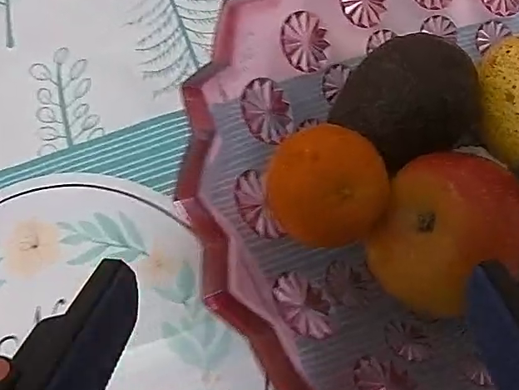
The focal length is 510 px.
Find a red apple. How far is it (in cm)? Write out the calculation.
Position in the image: (457, 214)
Opposite edges: (421, 313), (489, 159)
Span in pixels = sqrt((489 - 421)^2 + (313 - 159)^2) = 168 px
True span ≈ 6.5 cm
Distance from the camera = focal length * true span / span in pixels = 510 * 6.5 / 168 = 19.7 cm
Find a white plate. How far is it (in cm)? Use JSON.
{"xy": [13, 262], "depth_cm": 22.2}
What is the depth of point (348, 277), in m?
0.203
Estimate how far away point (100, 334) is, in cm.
9.3
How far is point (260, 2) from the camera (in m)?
0.220
